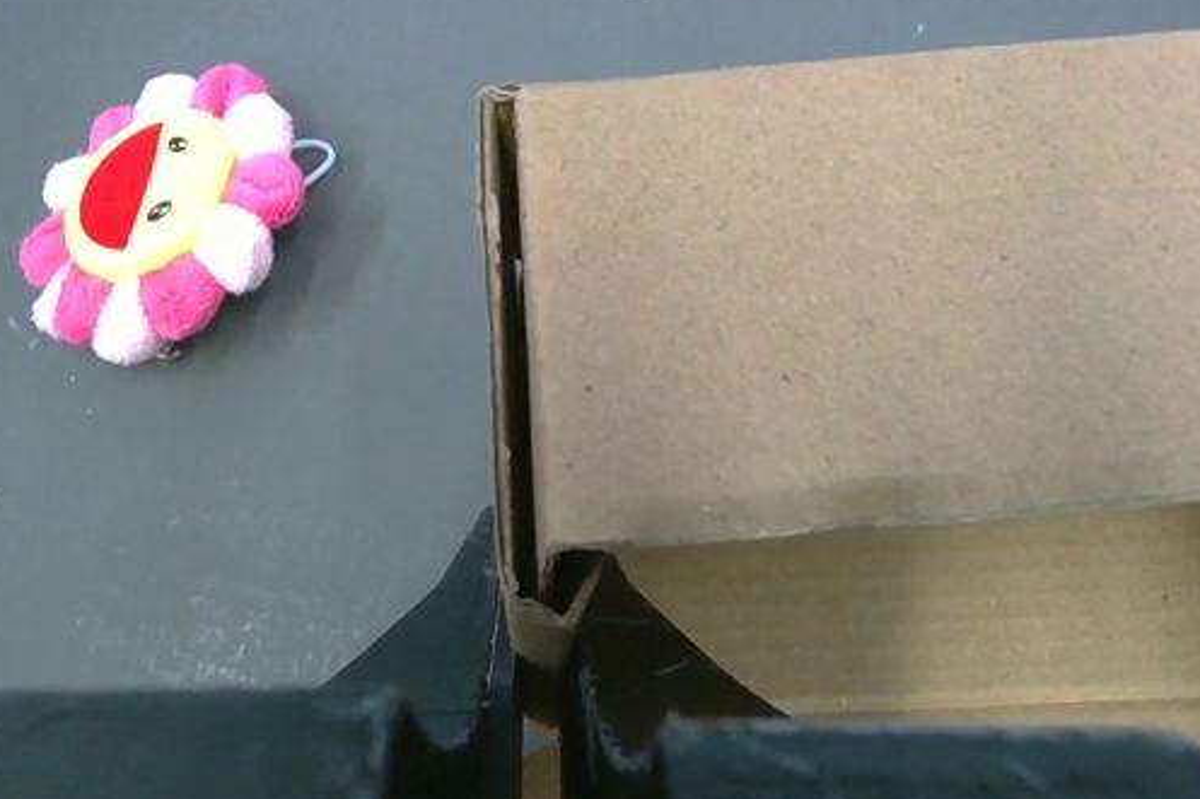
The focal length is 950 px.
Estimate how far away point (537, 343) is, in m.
0.08
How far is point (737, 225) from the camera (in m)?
0.08
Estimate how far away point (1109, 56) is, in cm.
8.2
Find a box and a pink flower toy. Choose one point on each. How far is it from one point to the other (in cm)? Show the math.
Box: pixel (896, 353), depth ≈ 7.4 cm
Pink flower toy: pixel (172, 203), depth ≈ 18.2 cm
Difference across the image ≈ 10.5 cm
Depth difference = 18.2 - 7.4 = 10.8 cm
Straight-line distance = sqrt(difference across the image^2 + depth difference^2) = sqrt(10.5^2 + 10.8^2) = 15.1 cm
